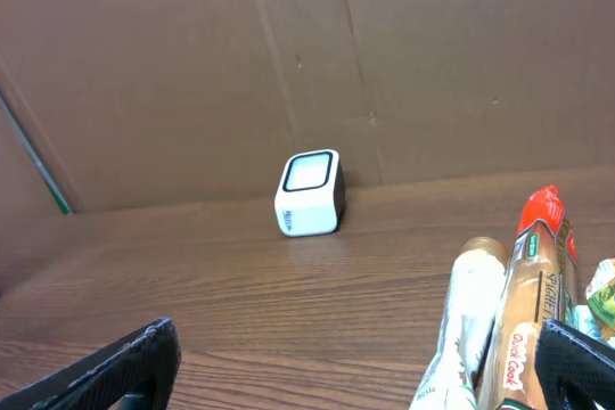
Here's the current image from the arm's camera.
how much left or right till im lined up with the cream tube at pixel (478,269)
Answer:
Right: 104 millimetres
Along the approach direction, how far is the cream tube at pixel (478,269) past the fingertips?
Answer:
192 millimetres
